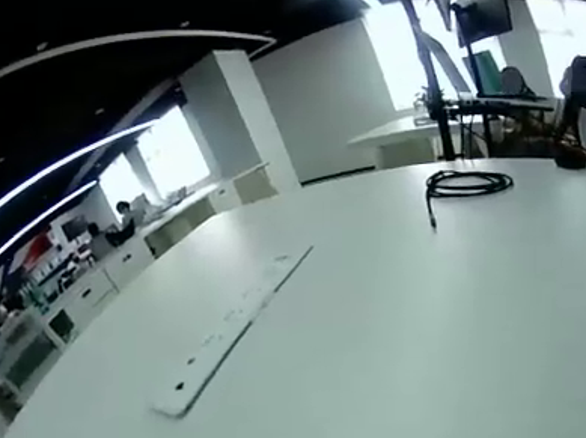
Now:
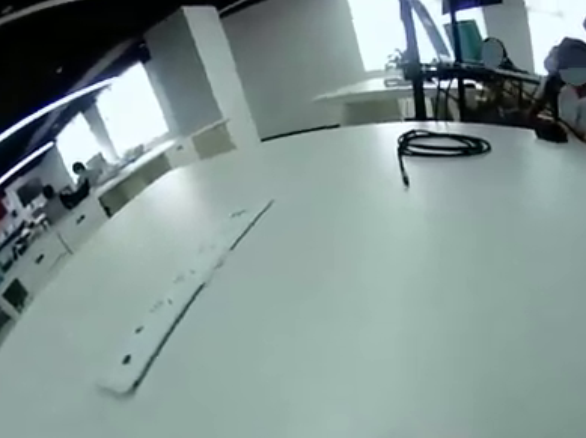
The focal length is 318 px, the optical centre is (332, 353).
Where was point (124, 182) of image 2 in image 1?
[168, 224]
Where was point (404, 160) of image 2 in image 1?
[432, 202]
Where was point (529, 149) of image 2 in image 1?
[552, 180]
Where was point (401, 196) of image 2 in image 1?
[432, 237]
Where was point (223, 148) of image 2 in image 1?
[264, 193]
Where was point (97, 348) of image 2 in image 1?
[149, 376]
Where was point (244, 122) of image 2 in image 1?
[283, 166]
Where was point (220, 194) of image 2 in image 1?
[264, 239]
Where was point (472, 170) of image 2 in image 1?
[498, 207]
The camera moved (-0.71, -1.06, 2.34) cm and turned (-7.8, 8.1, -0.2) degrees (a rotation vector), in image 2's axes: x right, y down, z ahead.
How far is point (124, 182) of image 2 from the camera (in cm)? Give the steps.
Match in image 1: (168, 224)
Lens distortion: too large to triangulate
Depth ≈ 208.7 cm
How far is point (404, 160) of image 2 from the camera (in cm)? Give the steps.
Match in image 1: (432, 202)
Lens distortion: too large to triangulate
Depth ≈ 38.6 cm
